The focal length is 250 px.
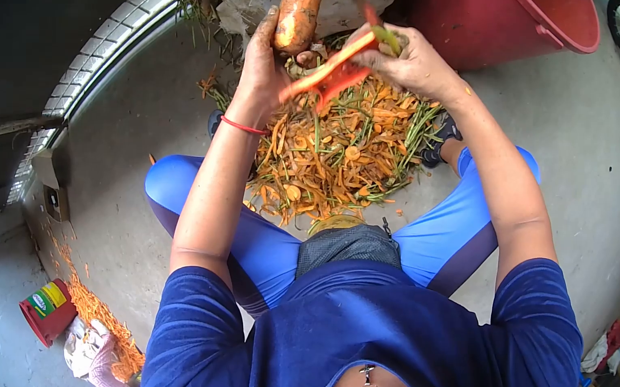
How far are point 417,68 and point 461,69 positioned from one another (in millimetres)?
672

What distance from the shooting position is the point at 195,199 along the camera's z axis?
11.00 inches

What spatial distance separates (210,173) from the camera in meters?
0.28

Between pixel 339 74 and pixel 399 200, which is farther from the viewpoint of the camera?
pixel 399 200

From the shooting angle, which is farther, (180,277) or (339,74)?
(339,74)

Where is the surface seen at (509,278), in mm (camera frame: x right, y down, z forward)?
(221, 94, 199)

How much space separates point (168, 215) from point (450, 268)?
1.493 ft

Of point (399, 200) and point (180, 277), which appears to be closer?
point (180, 277)

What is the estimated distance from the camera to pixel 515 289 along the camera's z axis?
178mm

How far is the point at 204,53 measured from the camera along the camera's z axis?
0.73 metres

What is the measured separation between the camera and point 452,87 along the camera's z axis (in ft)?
0.71

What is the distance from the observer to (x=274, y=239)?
45.3cm

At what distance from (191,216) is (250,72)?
0.18m

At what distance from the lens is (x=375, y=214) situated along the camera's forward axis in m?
0.84

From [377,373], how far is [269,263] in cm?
29.0

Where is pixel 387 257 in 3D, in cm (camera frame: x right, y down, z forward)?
(13.7, 11.3, 41.7)

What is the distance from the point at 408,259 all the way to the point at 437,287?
0.255 ft

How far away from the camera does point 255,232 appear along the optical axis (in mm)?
432

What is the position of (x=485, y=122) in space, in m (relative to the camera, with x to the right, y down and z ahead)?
(0.198, -0.081, 0.223)

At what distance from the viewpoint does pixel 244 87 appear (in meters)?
0.26

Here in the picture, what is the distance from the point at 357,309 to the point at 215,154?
0.23m
